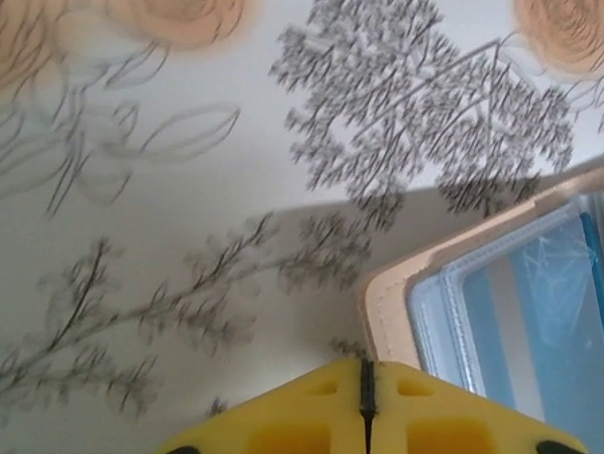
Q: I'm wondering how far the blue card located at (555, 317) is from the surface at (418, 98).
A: roughly 6.4 centimetres
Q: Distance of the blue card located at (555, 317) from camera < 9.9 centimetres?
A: no
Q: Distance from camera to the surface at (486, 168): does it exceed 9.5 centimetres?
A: yes
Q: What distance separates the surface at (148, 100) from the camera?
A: roughly 10.7 centimetres
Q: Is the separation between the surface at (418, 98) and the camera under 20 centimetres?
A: yes
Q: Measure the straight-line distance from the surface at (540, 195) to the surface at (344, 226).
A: roughly 5.6 centimetres
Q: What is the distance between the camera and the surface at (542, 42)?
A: roughly 13.5 centimetres
